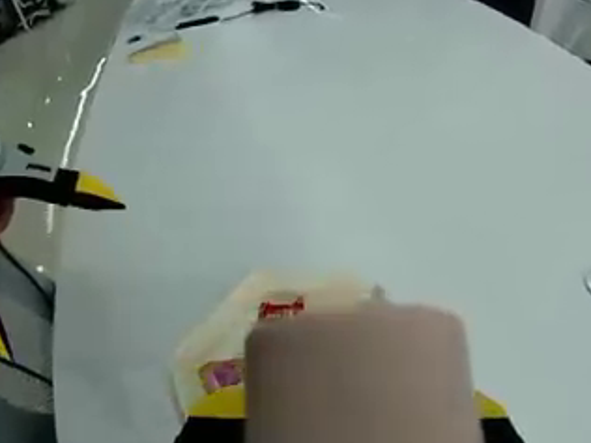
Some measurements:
is the point at (330, 410) behind the point at (518, 4) depth-wise
Answer: no
Verify: the point at (533, 64) has smaller depth from the camera than the point at (105, 236).
Answer: no
Depth-wise, how much farther is the point at (520, 92) than the point at (346, 242) in centimetres? Digits only.
Answer: 22.7
what depth is the point at (492, 346) at
(Unit: centimetres) Digits only.
Answer: 32.6
How far is it from the point at (346, 242) over to the point at (492, 346) in centimetres? Digits only.
Answer: 19.0
